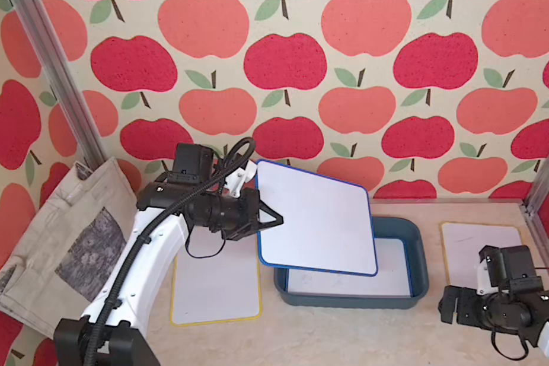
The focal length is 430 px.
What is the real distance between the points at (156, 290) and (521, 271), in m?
0.517
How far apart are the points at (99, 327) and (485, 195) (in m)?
1.127
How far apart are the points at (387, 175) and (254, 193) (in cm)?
53.5
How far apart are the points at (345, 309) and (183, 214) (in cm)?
52.3
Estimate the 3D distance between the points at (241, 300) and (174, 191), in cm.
46.5
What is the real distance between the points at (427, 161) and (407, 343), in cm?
50.2
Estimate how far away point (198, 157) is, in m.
0.670
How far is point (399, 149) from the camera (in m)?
1.152
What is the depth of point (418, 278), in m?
1.031
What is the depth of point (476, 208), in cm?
123.0
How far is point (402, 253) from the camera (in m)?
1.102
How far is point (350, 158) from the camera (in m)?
1.176
